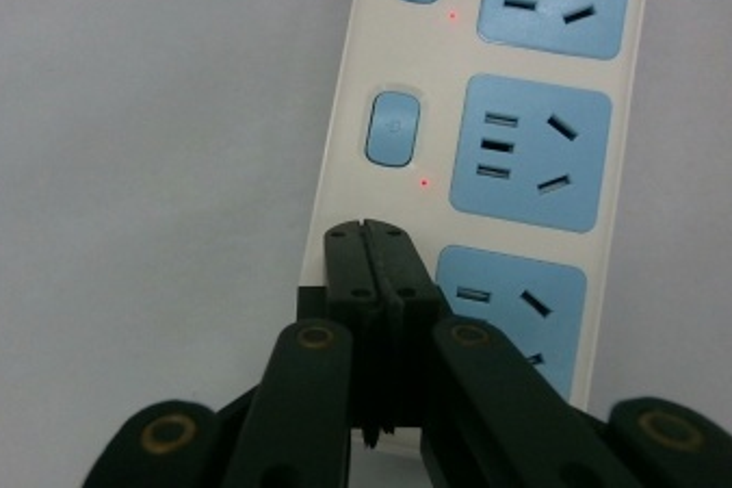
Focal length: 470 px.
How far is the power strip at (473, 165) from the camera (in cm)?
11.2
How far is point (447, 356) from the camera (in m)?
0.066
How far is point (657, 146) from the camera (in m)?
0.140
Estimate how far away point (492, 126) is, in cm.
11.3
